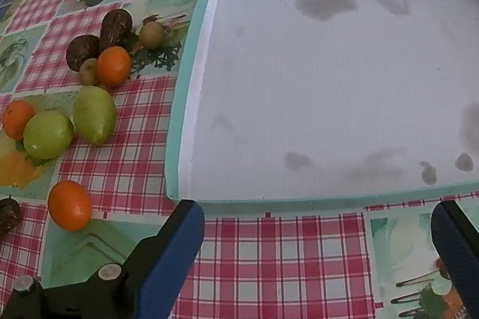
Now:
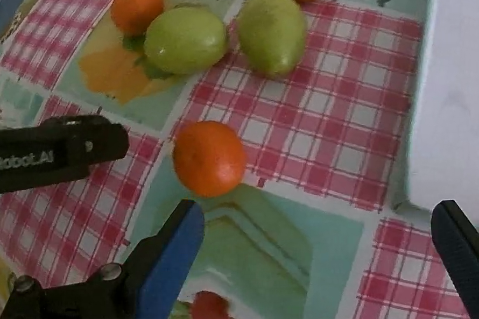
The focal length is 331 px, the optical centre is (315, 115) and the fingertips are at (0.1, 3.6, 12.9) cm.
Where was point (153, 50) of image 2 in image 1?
[29, 147]
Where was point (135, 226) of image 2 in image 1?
[42, 265]
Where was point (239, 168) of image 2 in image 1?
[83, 206]
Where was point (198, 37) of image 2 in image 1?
[51, 130]
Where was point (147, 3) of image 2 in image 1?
[22, 114]
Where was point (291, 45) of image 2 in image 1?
[102, 120]
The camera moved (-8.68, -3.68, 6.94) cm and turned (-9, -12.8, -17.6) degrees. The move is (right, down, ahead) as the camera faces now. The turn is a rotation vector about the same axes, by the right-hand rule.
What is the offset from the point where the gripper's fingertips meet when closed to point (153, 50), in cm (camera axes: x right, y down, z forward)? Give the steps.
Match in image 1: (29, 147)
Lens distortion: too large to triangulate
Depth by eye: about 16.7 cm
Right of the camera: about -9.1 cm
Down from the camera: about -3.7 cm
Offset = (right, down, depth) - fingertips = (-9.1, -3.7, 16.7) - (0.1, 3.6, 12.9) = (-9.2, -7.3, 3.8) cm
Between the fingers? no
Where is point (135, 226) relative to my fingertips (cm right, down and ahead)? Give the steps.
Match in image 1: (42, 265)
Lens distortion: too large to triangulate
Depth by eye: about 15.0 cm
Right of the camera: about -9.5 cm
Down from the camera: about 5.9 cm
Offset = (right, down, depth) - fingertips = (-9.5, 5.9, 15.0) - (0.1, 3.6, 12.9) = (-9.6, 2.3, 2.1) cm
Between the fingers? no
